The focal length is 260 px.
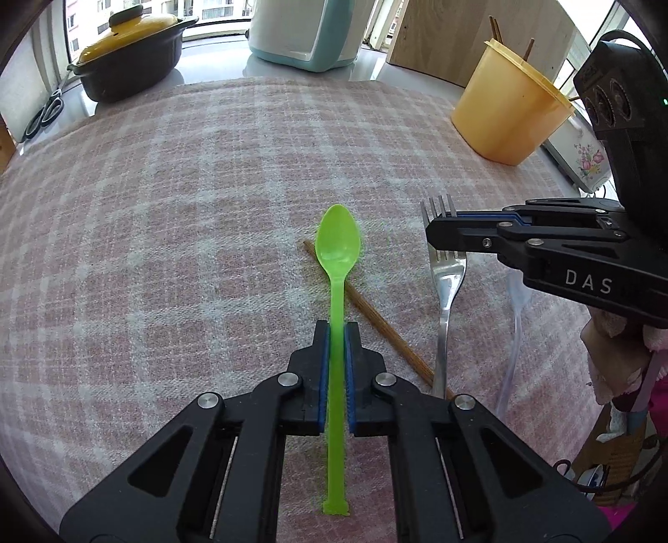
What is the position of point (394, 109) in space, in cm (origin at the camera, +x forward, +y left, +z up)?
(26.1, -7.1, 18.4)

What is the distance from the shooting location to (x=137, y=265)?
0.404 feet

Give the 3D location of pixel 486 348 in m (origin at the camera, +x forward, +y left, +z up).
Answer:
(0.155, -0.109, -0.061)

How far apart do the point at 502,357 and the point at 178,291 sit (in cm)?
22.4

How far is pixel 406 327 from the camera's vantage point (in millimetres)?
149

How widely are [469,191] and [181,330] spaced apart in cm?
26.6

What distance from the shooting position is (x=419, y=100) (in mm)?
296

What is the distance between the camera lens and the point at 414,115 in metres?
0.267

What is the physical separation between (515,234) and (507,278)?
12.2 centimetres

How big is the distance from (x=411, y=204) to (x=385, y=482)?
196 mm

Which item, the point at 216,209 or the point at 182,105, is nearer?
the point at 216,209

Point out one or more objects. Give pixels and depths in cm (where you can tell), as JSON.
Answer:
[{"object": "wooden chopstick", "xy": [375, 322], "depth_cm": 14.5}, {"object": "fork", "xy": [446, 275], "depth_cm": 15.3}, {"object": "checked desk cloth", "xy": [188, 233], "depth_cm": 14.1}, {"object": "black pot", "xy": [124, 62]}, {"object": "yellow tub", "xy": [504, 112], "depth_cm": 20.6}, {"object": "green spoon", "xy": [337, 247], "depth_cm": 14.1}]

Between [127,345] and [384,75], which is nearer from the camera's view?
[127,345]

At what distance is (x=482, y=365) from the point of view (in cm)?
14.9

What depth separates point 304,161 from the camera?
0.187m

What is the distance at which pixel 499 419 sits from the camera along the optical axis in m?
0.133

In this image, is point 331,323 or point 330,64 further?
point 330,64

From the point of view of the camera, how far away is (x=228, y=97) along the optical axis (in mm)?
207
